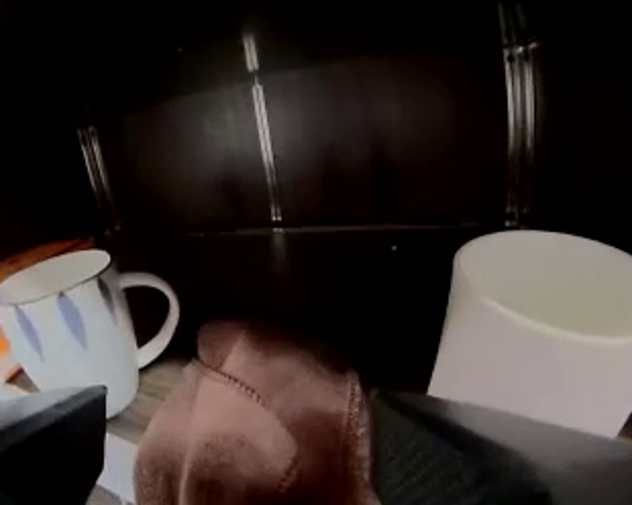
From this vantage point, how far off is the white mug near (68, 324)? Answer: From the viewpoint of this photo, the white mug near (68, 324) is 12.5 centimetres away.
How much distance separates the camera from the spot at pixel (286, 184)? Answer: The distance from the camera to the spot at pixel (286, 184) is 46.8 centimetres.
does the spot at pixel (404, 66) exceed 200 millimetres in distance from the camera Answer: Yes.
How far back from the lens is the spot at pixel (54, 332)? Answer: Looking through the camera, the spot at pixel (54, 332) is about 12.0 centimetres away.
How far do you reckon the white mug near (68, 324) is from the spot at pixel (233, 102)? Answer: The actual distance between the white mug near (68, 324) and the spot at pixel (233, 102) is close to 40.2 centimetres.
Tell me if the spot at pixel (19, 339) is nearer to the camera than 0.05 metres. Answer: No.
